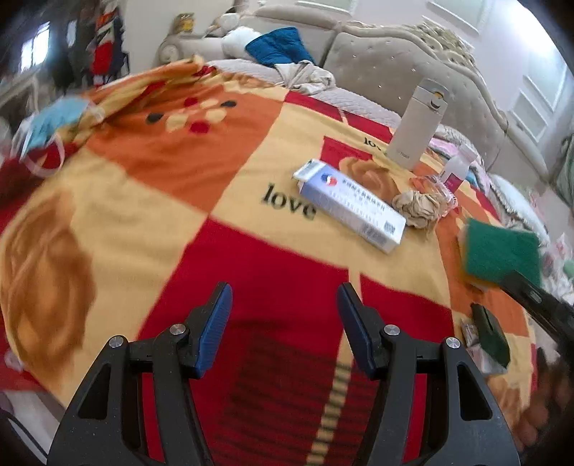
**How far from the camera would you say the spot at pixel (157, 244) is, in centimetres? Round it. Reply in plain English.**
Looking through the camera, the spot at pixel (157, 244) is about 15cm away.

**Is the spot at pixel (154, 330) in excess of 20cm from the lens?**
no

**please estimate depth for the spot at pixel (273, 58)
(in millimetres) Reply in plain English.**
The distance between the lens and the spot at pixel (273, 58) is 1163mm.

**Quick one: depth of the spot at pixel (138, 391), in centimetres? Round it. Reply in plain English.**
Along the camera's viewing axis, the spot at pixel (138, 391) is 5cm out.

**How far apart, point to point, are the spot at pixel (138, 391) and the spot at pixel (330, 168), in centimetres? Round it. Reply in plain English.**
The distance of the spot at pixel (138, 391) from the spot at pixel (330, 168) is about 25cm.

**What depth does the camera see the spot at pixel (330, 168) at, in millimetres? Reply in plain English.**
The distance between the lens and the spot at pixel (330, 168) is 232mm.

